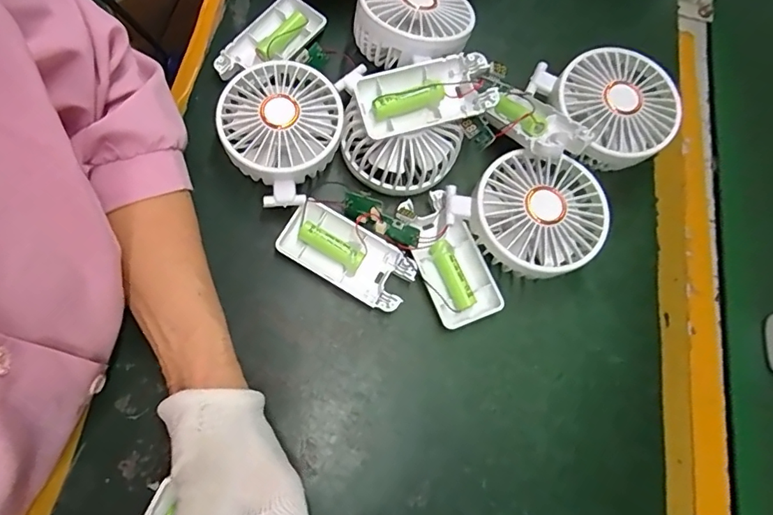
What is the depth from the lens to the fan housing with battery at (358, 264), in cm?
35.7
